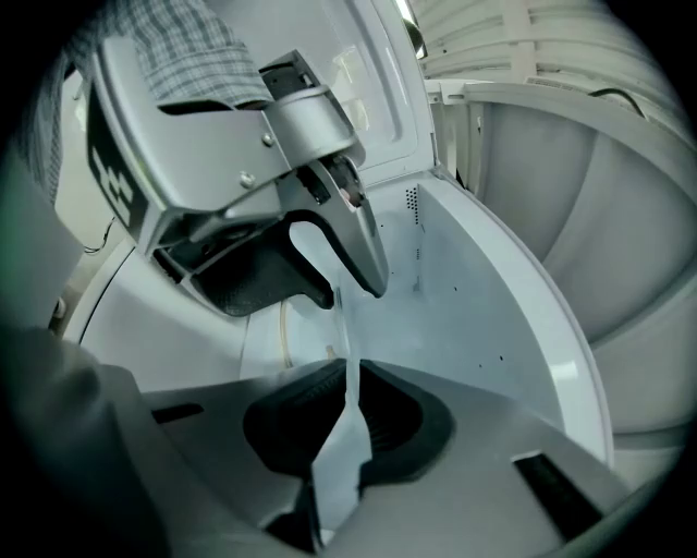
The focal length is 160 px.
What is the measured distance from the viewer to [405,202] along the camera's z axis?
0.658 feet

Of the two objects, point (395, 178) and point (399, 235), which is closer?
point (395, 178)

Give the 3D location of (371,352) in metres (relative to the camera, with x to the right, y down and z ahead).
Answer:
(0.044, 0.158, 0.328)

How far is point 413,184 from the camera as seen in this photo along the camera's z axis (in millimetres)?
183

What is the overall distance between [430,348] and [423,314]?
0.069 m

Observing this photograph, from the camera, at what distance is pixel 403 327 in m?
0.325

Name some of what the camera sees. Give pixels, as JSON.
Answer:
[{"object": "thin glass", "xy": [338, 457]}]

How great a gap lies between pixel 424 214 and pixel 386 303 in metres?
0.217

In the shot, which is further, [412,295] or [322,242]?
[412,295]

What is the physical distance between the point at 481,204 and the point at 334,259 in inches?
8.95

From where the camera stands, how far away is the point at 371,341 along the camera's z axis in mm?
339

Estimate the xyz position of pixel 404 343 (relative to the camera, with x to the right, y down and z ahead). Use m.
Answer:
(0.107, 0.133, 0.309)

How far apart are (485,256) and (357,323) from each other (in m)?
0.306

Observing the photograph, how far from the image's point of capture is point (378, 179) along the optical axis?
18.5 cm

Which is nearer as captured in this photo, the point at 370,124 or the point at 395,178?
the point at 370,124

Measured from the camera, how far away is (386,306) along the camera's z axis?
359 mm

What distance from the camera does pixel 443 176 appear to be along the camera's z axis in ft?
0.546

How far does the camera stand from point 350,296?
0.374 metres
